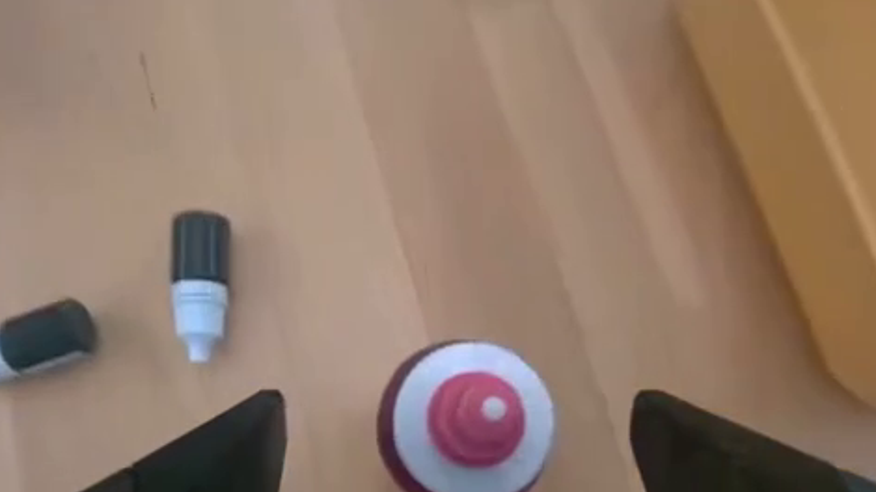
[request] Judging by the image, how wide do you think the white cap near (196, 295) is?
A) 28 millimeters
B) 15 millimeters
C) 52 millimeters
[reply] B
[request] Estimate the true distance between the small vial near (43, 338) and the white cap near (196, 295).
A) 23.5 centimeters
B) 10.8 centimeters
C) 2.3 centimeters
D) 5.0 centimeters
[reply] D
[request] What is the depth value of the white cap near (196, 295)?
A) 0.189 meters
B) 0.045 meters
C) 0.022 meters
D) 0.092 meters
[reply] A
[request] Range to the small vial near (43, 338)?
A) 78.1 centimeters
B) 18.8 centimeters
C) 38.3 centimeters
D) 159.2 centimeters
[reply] B
